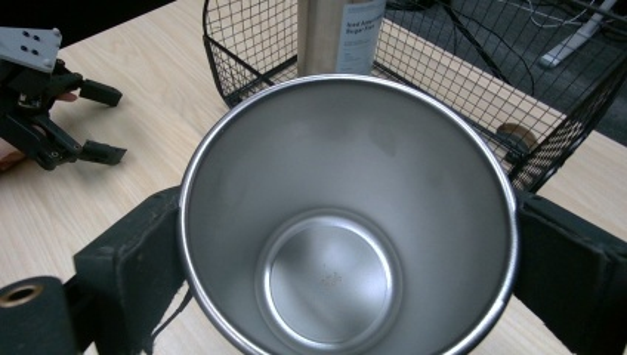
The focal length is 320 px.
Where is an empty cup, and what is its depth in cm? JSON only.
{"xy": [333, 244], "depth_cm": 12.8}
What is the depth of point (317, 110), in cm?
10.5
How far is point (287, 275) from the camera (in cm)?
12.1
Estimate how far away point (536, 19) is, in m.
1.64
